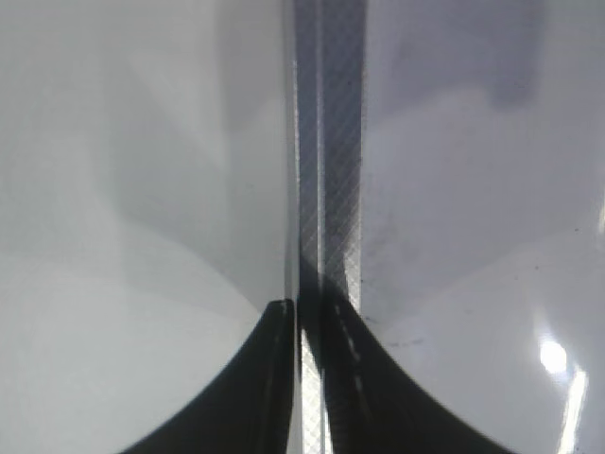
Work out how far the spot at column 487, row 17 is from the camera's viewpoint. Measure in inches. I'd say 4.1 in.
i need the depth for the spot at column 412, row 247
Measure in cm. The spot at column 412, row 247 sits about 11.9 cm away.
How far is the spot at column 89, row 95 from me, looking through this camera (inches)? It's 4.3 in away.
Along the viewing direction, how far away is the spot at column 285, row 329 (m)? 0.099 m or so.
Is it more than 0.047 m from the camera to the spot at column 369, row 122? yes
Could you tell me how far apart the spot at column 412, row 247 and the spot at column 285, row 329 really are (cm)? About 4.1 cm, straight-line.
